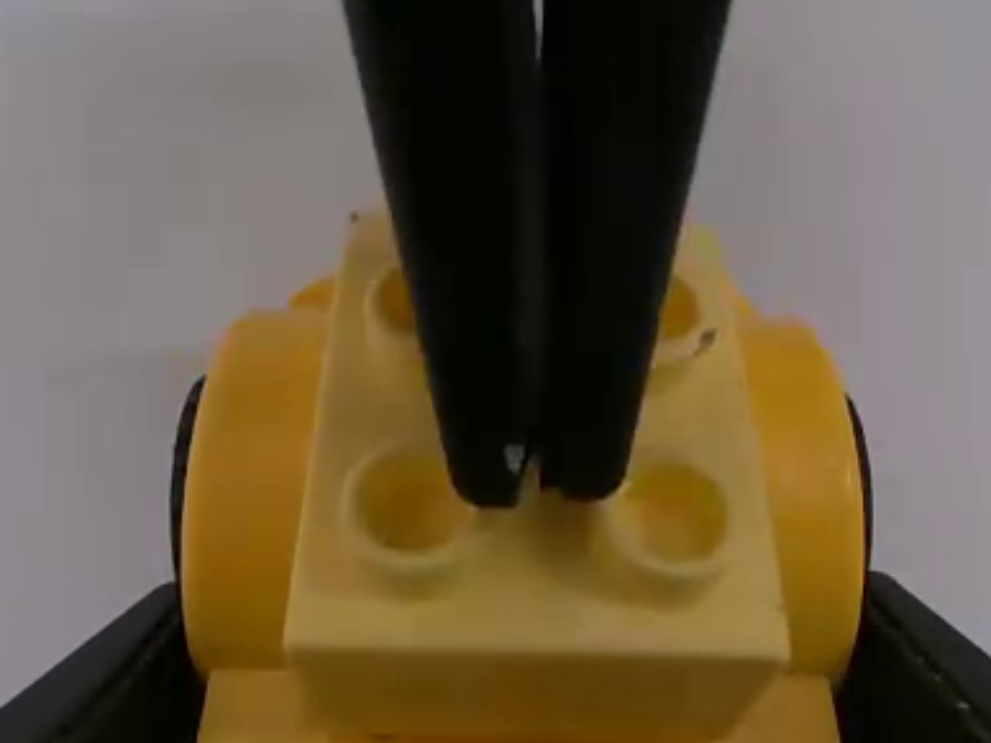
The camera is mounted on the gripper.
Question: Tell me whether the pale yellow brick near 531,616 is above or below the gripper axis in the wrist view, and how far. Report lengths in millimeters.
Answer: Up 28 millimetres

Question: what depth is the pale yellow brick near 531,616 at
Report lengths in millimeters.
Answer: 60 millimetres

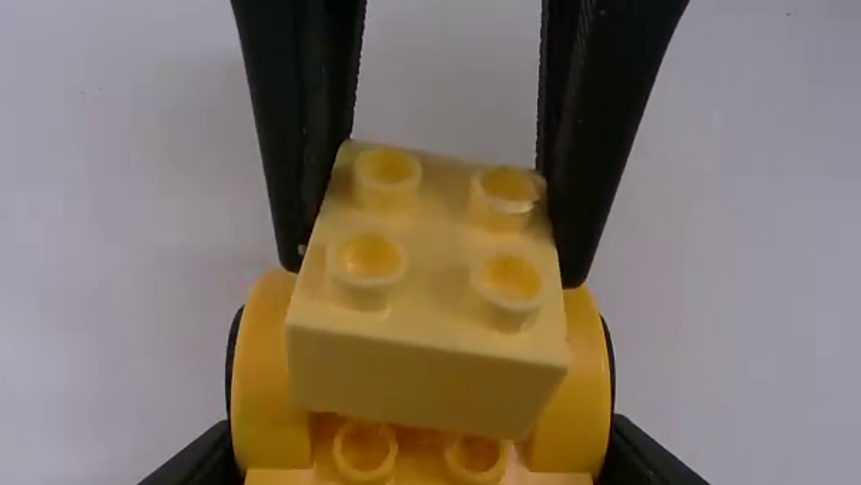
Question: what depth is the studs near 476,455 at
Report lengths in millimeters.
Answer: 79 millimetres

